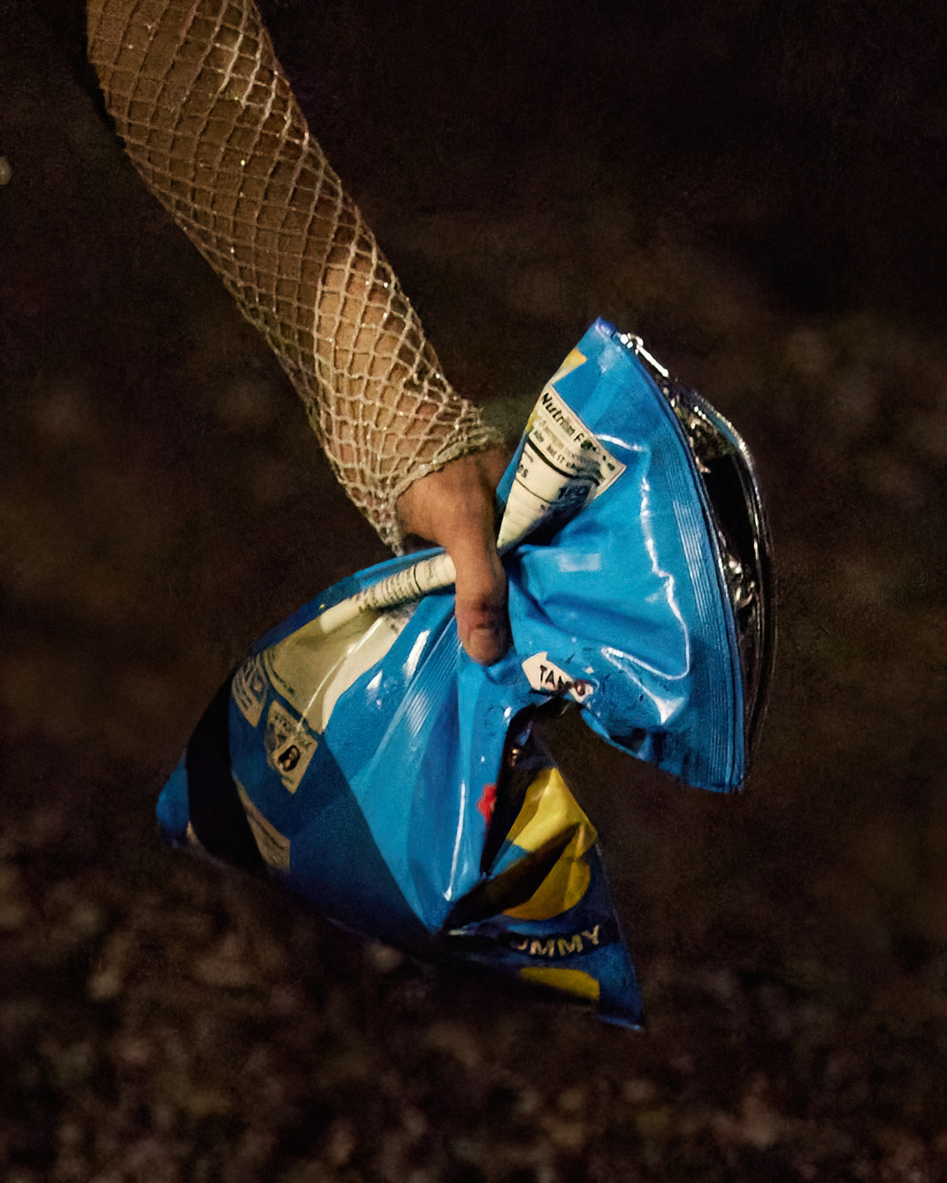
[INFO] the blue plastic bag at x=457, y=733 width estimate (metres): 0.220
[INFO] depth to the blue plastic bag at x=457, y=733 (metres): 0.449
